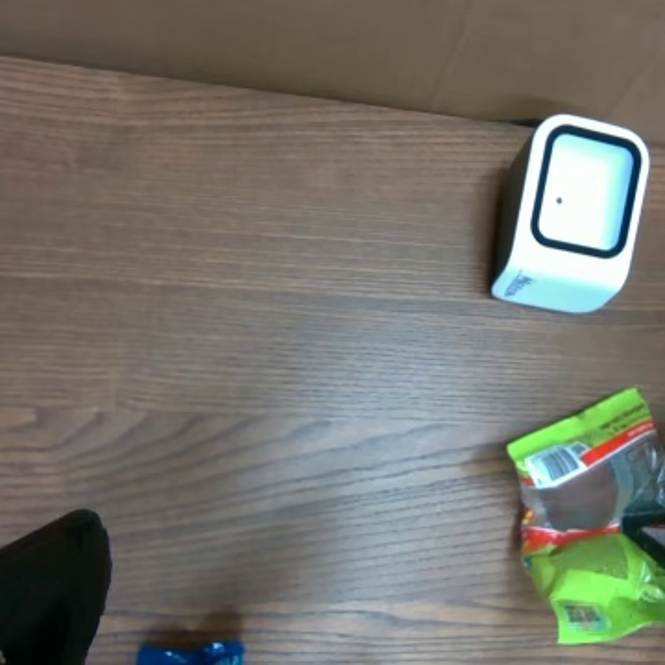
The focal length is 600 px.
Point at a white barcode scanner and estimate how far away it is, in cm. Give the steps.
Location: (571, 205)
Endpoints: (551, 309), (588, 119)
Span in pixels = √((588 - 551)² + (309 - 119)²) = 194 px
Actual span ≈ 13.9 cm
Depth = focal length × actual span / span in pixels = 600 × 13.9 / 194 = 43.0 cm
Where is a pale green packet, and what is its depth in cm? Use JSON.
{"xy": [592, 462], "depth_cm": 42.0}
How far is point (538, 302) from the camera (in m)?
0.459
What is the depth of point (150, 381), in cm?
40.0
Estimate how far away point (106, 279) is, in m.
0.409
